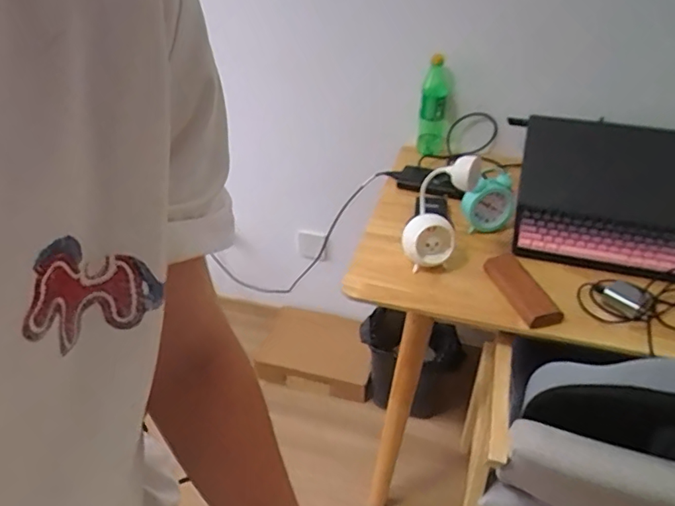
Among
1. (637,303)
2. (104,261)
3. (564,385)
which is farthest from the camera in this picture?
(637,303)

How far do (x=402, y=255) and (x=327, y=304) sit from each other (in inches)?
29.15

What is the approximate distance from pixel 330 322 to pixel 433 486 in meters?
0.58

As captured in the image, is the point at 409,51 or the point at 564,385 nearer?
the point at 564,385

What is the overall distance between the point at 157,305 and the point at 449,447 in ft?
4.66

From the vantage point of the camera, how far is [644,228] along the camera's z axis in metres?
1.03

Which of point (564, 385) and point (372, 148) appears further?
point (372, 148)

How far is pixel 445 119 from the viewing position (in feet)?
4.14

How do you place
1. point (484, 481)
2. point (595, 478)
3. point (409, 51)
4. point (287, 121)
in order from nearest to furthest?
1. point (595, 478)
2. point (484, 481)
3. point (409, 51)
4. point (287, 121)

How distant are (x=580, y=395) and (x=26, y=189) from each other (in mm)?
753

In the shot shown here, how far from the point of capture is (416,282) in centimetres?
97.1

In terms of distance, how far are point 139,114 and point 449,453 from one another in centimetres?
148.9

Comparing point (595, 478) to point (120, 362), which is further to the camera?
point (595, 478)

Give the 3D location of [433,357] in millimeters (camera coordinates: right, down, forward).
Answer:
(280, 305, 1548)

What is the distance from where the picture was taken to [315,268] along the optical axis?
1684mm

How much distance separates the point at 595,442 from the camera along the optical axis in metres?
0.71

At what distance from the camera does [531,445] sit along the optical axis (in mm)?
719

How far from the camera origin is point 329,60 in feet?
4.59

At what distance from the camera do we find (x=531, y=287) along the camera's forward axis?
917 mm

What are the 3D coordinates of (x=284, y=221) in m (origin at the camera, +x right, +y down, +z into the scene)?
(-0.170, -0.102, 1.709)

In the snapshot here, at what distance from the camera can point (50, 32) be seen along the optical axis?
0.19m

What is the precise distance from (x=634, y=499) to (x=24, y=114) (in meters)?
0.77

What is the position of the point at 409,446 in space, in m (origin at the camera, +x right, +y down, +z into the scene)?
(0.219, 0.584, 1.601)
